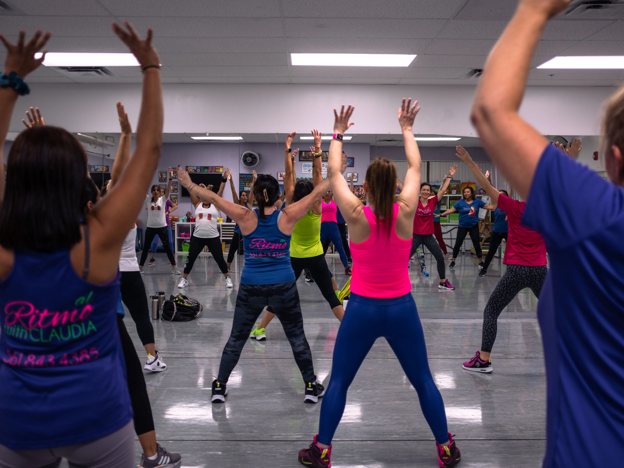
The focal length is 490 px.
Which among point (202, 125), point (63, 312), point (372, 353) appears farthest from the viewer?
point (202, 125)

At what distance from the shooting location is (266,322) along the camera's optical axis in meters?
5.14

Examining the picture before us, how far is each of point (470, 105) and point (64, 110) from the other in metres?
5.97

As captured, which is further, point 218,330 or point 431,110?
point 431,110

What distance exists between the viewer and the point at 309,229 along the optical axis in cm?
511

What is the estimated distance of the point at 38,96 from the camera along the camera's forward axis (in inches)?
274

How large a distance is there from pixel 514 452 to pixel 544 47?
14.3 ft

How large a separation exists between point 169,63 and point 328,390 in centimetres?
488

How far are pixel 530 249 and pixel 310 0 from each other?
2807 mm

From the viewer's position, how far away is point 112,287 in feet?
4.25

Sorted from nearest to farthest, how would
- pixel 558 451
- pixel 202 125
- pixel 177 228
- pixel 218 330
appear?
pixel 558 451 < pixel 218 330 < pixel 202 125 < pixel 177 228

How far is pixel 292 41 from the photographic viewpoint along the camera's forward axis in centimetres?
524

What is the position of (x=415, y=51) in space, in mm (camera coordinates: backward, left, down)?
(-5582, -1181, -2086)

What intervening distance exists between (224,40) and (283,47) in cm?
66

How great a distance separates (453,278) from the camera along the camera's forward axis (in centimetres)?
878

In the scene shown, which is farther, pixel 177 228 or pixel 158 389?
pixel 177 228

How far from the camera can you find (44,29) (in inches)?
194

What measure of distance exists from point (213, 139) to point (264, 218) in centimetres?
374

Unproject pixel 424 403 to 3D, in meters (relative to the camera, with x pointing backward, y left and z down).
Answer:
(-2.64, -0.61, 0.91)

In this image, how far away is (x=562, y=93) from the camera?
23.5ft

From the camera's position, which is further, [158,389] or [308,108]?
[308,108]

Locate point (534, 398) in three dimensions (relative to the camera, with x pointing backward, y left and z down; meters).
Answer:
(-3.75, -1.70, 1.26)

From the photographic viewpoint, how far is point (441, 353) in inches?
191
